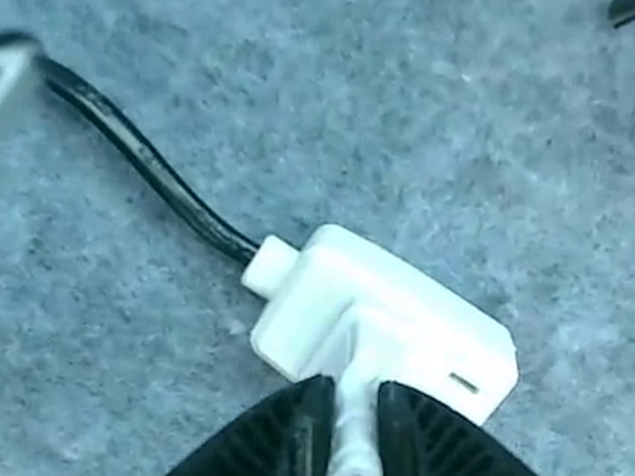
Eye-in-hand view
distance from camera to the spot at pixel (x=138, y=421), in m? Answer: Approximately 0.164 metres.
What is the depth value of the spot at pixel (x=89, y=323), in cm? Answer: Approximately 15.6 centimetres.
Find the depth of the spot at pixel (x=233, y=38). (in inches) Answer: Approximately 5.2 inches.
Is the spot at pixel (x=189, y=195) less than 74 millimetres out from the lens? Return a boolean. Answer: False
